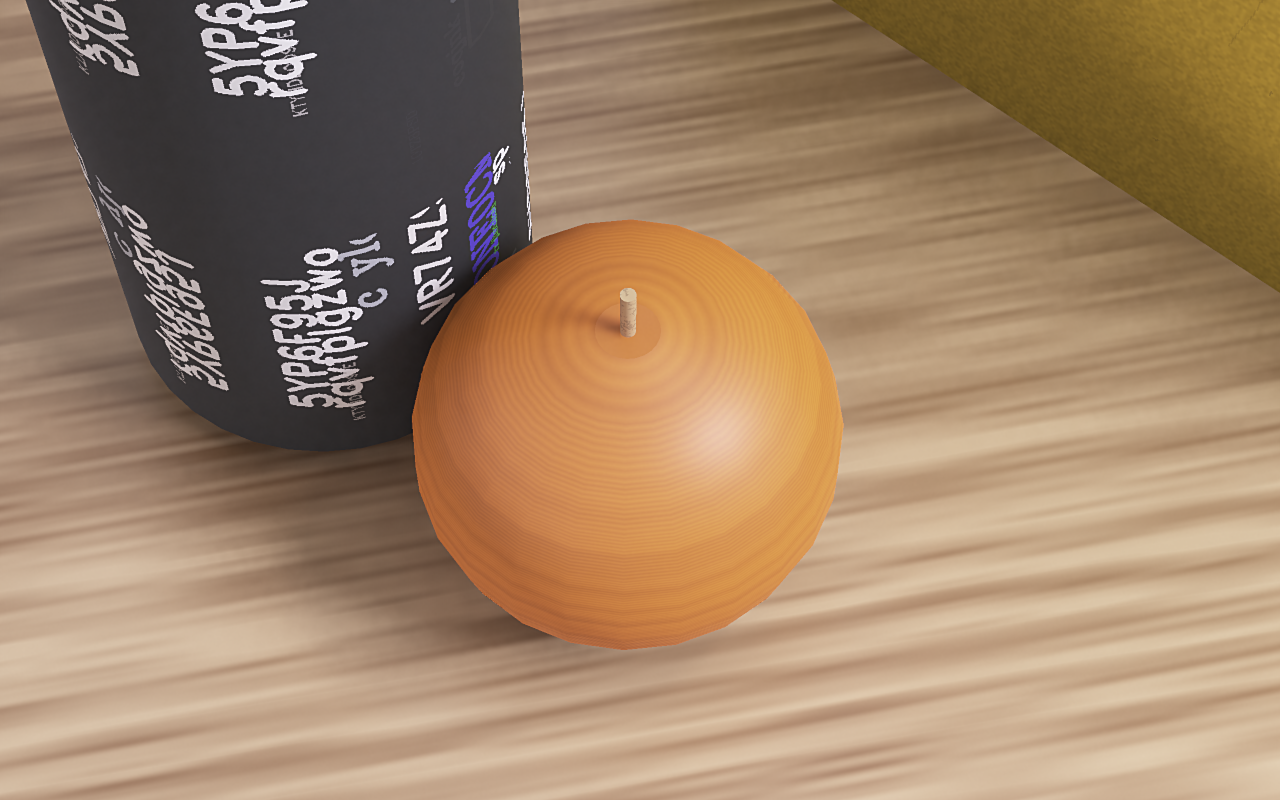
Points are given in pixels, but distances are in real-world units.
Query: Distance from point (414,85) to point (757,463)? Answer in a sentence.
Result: The distance of point (757,463) from point (414,85) is about 7.8cm.
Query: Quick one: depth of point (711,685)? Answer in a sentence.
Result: The range from the camera to point (711,685) is 40.7cm.
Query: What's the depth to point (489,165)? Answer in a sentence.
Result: Seen from the camera, point (489,165) lies at a depth of 38.0cm.
